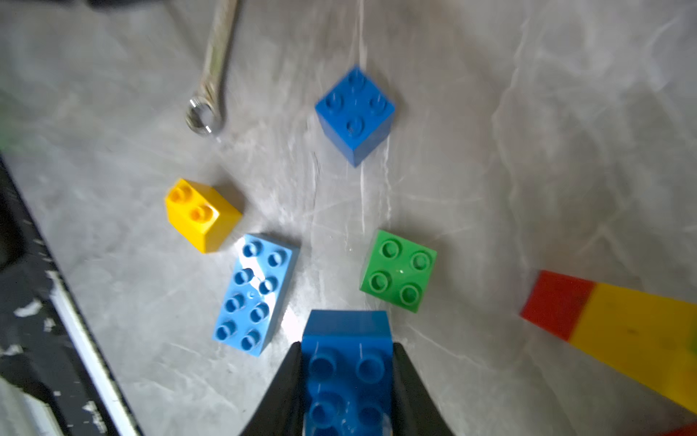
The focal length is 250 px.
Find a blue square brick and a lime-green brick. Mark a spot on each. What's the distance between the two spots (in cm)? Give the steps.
Blue square brick: pixel (347, 339), depth ≈ 8.4 cm
Lime-green brick: pixel (400, 262), depth ≈ 12.5 cm
Difference across the image ≈ 3.2 cm
Depth difference = 12.5 − 8.4 = 4.1 cm
Straight-line distance = √(difference across the image² + depth difference²) = √(3.2² + 4.1²) = 5.2 cm
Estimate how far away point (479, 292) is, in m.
0.16
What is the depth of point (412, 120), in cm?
16.7
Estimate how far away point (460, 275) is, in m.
0.16
